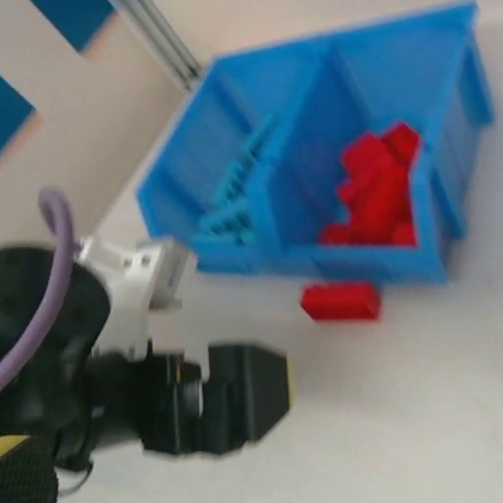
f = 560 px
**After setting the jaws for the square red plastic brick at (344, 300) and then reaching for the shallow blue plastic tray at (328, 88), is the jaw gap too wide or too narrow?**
too narrow

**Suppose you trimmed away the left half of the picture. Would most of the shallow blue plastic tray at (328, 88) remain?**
yes

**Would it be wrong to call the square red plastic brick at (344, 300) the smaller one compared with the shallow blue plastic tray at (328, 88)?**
no

